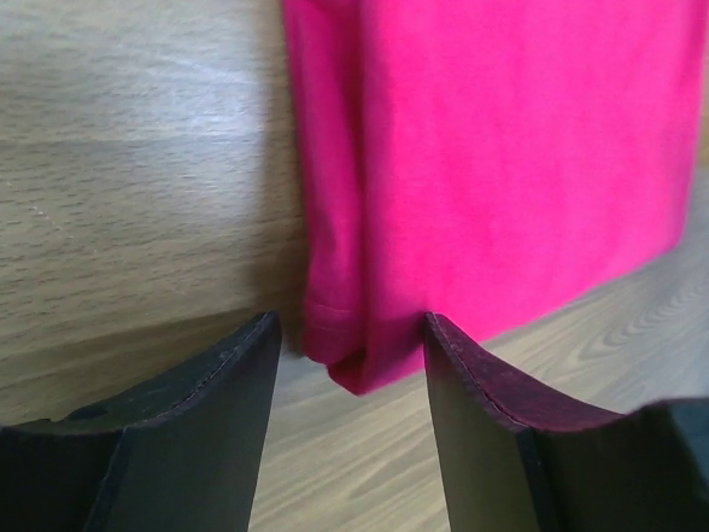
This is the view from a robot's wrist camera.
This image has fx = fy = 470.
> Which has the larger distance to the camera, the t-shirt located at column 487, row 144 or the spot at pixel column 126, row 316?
t-shirt located at column 487, row 144
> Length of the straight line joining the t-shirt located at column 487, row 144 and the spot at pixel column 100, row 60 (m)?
0.128
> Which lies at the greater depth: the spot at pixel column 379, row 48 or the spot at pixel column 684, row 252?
spot at pixel column 684, row 252
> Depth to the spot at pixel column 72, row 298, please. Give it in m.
0.119
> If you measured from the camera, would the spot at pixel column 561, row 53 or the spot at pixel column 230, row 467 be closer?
spot at pixel column 230, row 467
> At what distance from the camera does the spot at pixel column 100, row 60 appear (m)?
0.113
